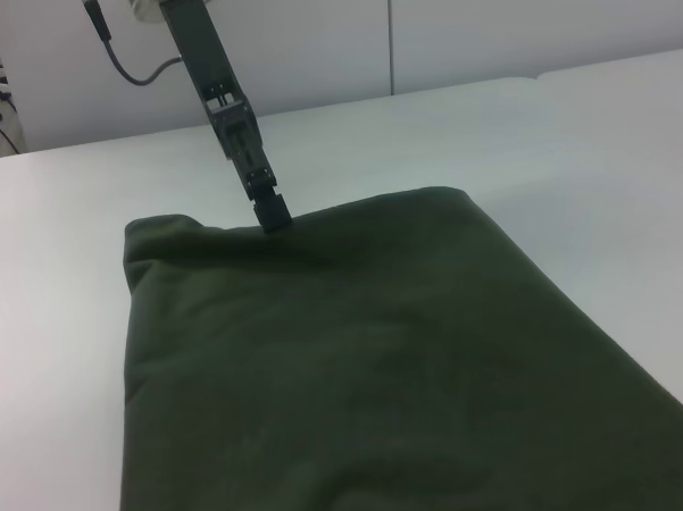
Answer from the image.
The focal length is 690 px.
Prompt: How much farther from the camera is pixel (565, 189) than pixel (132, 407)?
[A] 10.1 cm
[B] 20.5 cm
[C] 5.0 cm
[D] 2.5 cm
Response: B

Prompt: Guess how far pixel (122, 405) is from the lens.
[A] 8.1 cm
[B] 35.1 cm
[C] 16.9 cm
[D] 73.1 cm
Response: B

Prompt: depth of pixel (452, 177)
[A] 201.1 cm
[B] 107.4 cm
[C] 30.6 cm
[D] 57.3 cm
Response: D

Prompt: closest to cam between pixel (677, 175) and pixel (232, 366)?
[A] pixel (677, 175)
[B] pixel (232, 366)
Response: B

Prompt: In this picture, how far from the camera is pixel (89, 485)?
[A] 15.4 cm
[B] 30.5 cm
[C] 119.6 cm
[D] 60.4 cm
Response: B

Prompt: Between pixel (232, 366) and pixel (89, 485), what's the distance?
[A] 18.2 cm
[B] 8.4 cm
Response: B

